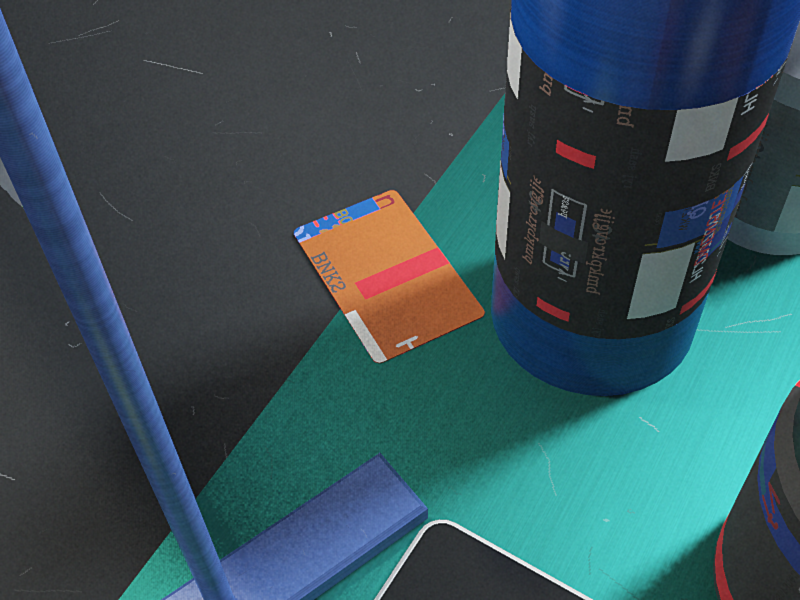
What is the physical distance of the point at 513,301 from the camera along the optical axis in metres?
0.414

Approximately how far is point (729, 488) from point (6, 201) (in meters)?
0.354

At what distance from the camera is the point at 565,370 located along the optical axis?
16.53 inches

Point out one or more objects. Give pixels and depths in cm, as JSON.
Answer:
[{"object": "card", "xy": [388, 276], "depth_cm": 46.9}]

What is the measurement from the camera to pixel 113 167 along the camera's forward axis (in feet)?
1.701

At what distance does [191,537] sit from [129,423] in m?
0.067

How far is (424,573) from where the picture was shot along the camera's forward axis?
375 mm

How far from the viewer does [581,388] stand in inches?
16.78

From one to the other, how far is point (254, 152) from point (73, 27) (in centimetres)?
15.0

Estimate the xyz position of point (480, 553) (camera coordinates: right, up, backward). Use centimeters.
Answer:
(2.9, -9.2, -38.0)

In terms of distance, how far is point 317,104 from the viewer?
1.779 feet

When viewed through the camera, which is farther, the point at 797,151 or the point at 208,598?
the point at 797,151

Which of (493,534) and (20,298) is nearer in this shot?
(493,534)

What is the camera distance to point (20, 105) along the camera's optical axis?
181 mm

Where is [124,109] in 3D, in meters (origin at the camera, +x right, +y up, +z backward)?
(-0.143, 0.099, -0.544)

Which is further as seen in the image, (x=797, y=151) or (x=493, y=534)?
(x=797, y=151)

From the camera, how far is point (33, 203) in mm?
198

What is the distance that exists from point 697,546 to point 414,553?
10.5 centimetres
